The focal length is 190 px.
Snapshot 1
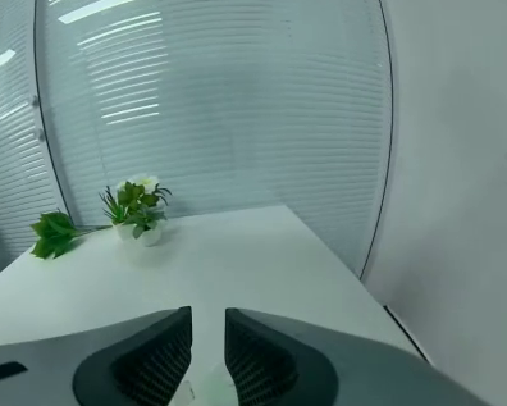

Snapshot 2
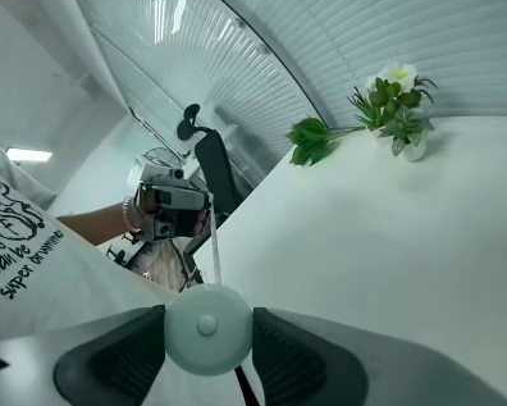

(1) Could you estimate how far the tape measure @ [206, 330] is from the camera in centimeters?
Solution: 8.2 cm
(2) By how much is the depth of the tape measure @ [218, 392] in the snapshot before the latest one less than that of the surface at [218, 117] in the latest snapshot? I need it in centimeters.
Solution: 107.7 cm
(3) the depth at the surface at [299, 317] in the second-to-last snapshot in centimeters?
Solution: 23.2 cm
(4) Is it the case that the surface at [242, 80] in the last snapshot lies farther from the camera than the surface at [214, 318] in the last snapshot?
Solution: Yes
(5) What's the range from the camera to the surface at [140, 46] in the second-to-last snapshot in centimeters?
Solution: 38.2 cm
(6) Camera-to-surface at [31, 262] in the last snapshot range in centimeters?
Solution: 9.9 cm
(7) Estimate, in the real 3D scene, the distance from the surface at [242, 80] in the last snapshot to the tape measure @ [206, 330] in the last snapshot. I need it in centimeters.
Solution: 89.1 cm
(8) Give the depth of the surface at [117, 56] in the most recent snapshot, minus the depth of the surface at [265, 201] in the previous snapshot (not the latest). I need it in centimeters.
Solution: 69.4 cm
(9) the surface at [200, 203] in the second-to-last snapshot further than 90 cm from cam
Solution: No
